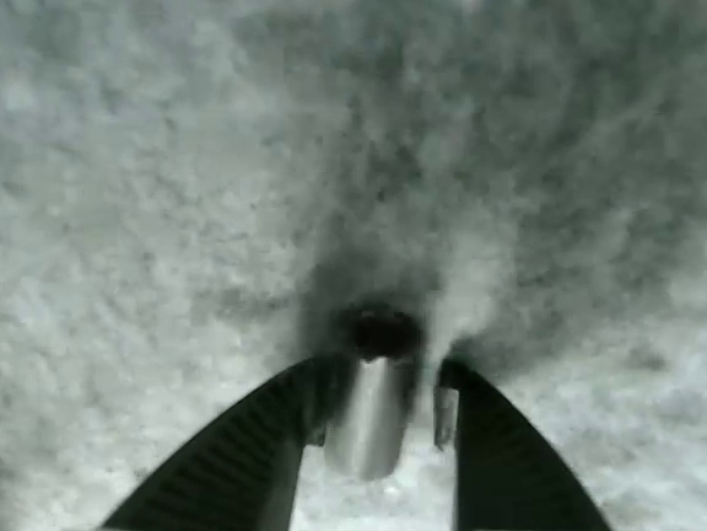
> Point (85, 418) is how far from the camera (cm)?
approximately 16.1 cm
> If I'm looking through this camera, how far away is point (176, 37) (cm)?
approximately 10.3 cm
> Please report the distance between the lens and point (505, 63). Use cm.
approximately 9.8 cm
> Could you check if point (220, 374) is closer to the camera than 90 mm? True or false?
false
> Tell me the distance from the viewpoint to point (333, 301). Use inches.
approximately 5.1 in
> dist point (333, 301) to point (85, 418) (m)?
approximately 0.086 m
